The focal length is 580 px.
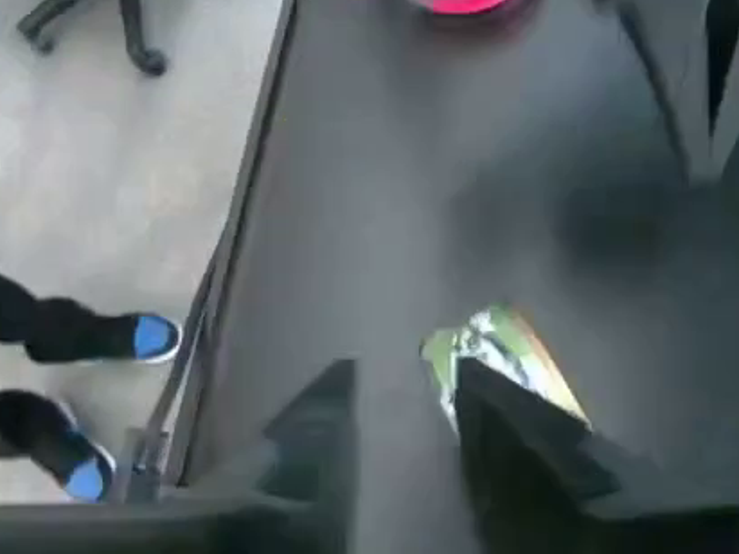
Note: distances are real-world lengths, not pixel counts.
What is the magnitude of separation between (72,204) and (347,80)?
121.6 centimetres

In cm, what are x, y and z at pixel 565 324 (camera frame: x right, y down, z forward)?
(8.0, 2.0, 24.1)

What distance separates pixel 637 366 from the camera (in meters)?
0.230

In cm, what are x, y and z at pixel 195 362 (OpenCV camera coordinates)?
(-8.2, 4.0, 27.3)

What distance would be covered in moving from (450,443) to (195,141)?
1.192 metres

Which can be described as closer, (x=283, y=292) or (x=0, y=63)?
(x=283, y=292)

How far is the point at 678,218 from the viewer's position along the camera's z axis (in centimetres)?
24.4

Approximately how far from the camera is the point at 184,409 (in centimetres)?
26.6

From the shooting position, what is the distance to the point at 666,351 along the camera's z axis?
0.229 metres

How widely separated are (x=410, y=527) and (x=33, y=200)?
4.621ft

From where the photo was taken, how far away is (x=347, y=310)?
264mm

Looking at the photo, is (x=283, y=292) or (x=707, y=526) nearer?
(x=707, y=526)

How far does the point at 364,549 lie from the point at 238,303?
0.123m

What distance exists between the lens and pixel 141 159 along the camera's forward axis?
1.310m

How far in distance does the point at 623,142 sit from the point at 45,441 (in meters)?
1.083

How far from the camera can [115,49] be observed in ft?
4.698

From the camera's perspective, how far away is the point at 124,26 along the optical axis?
4.537 ft

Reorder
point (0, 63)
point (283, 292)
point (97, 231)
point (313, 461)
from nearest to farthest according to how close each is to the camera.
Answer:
point (313, 461) < point (283, 292) < point (97, 231) < point (0, 63)

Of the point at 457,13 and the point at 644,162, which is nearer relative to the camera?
the point at 644,162

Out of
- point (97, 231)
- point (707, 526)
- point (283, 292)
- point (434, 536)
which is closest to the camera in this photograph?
point (707, 526)

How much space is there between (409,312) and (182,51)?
4.376ft

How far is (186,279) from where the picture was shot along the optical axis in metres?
1.185

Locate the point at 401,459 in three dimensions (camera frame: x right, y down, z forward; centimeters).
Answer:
(1.3, 7.5, 23.9)
